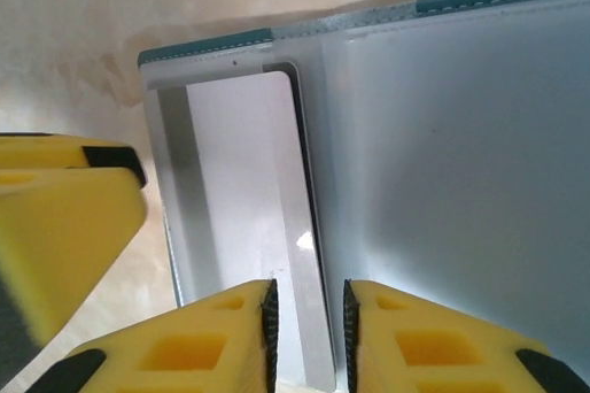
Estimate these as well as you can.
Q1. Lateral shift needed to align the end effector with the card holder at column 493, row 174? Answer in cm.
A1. right 3.9 centimeters

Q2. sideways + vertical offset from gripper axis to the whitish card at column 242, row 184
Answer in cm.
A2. left 1.9 centimeters; up 0.2 centimeters

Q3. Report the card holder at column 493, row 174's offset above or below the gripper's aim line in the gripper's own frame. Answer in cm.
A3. up 2.2 centimeters

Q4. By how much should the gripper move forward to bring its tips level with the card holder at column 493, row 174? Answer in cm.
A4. about 1.4 centimeters

